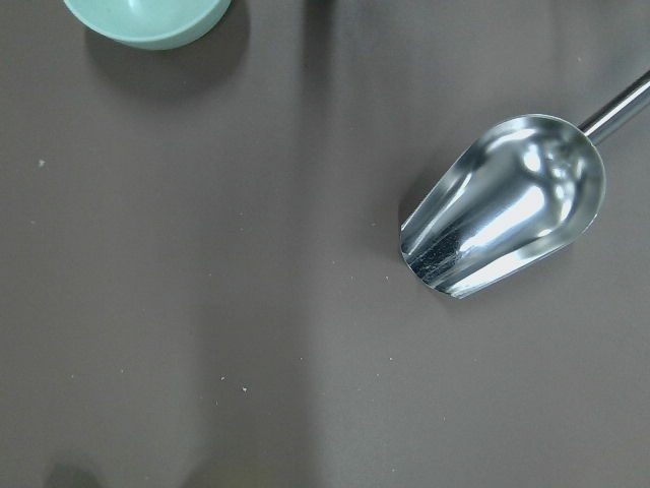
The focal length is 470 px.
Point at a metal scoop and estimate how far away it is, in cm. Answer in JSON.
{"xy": [503, 207], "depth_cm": 33.7}
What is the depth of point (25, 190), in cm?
38.1
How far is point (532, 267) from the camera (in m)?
0.36
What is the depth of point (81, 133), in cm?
38.0
